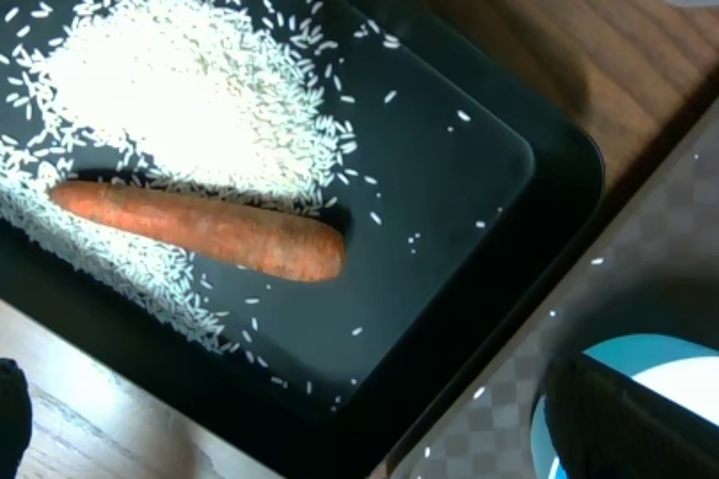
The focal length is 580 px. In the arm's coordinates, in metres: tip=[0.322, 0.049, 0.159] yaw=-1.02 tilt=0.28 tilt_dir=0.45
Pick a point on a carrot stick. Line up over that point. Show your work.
Carrot stick: at (284, 245)
Spot straight below the gripper: (271, 193)
Gap right in the picture ≈ 0.007 m
Gap up in the picture ≈ -0.018 m
Picture right, in the arm's axes = (cos(yaw), sin(yaw)) = (cos(-1.02), sin(-1.02)) = (0.523, -0.852)
Picture up, in the arm's axes = (-sin(yaw), cos(yaw)) = (0.852, 0.523)
Move = gap right × picture right + gap up × picture up = 0.007 × (0.523, -0.852) + (-0.018) × (0.852, 0.523) = (-0.012, -0.015) m
Goal = tip + move = (0.322, 0.049) + (-0.012, -0.015) = (0.310, 0.034) m
Length of the move = √((-0.012)² + (-0.015)²) = 0.019 m
Lined up before moving (within 0.02 m)? 0.019 < 0.02, so yes
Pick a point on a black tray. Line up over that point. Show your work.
Black tray: at (434, 300)
Spot straight below the gripper: (271, 193)
Gap right in the picture ≈ 0.077 m
Gap up in the picture ≈ -0.051 m
Picture right, in the arm's axes = (cos(yaw), sin(yaw)) = (cos(-1.02), sin(-1.02)) = (0.523, -0.852)
Picture up, in the arm's axes = (-sin(yaw), cos(yaw)) = (0.852, 0.523)
Move = gap right × picture right + gap up × picture up = 0.077 × (0.523, -0.852) + (-0.051) × (0.852, 0.523) = (-0.003, -0.092) m
Goal = tip + move = (0.322, 0.049) + (-0.003, -0.092) = (0.319, -0.043) m
Length of the move = √((-0.003)² + (-0.092)²) = 0.092 m
Lined up before moving (within 0.02 m)? 0.092 ≥ 0.02, so no
